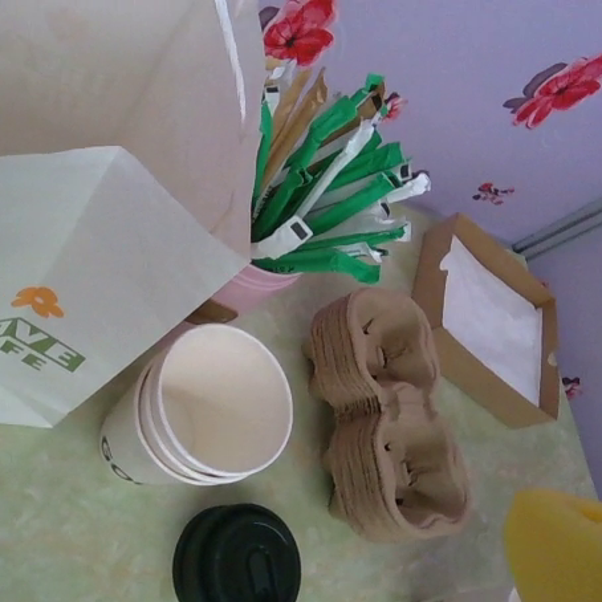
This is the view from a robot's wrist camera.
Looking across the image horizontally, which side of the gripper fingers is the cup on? left
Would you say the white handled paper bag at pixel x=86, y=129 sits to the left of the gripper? yes
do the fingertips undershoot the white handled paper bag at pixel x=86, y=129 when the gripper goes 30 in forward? no
